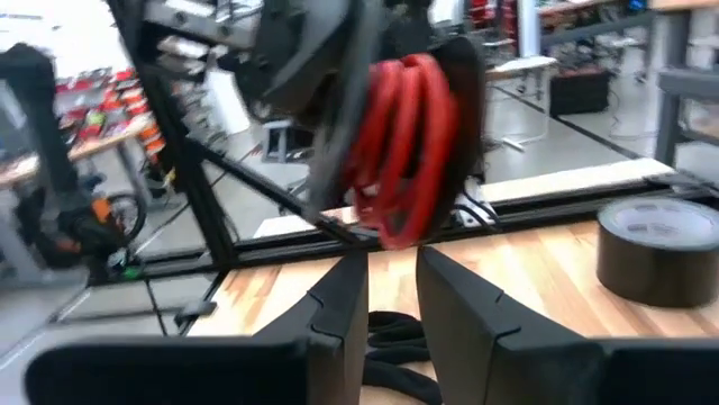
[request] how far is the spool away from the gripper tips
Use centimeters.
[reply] 36.6 centimetres.
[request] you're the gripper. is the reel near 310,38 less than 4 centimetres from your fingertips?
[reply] No.
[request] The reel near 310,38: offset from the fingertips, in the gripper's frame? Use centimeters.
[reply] Left by 2.9 centimetres / up by 6.5 centimetres / forward by 5.7 centimetres.
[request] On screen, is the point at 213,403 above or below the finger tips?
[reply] Below.
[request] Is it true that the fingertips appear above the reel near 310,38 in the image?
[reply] No.
